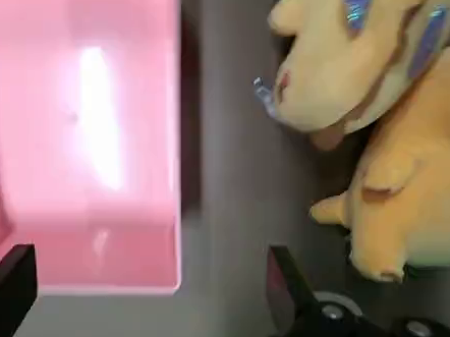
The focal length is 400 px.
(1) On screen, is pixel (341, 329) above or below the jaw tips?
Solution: below
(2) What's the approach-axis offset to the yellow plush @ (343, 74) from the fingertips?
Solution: 16.8 centimetres
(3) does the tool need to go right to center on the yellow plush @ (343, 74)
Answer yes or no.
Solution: yes
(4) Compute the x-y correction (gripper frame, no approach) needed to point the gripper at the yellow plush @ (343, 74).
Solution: 13.9 centimetres right, 6.9 centimetres up
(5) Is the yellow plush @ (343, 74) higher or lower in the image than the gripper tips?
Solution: higher
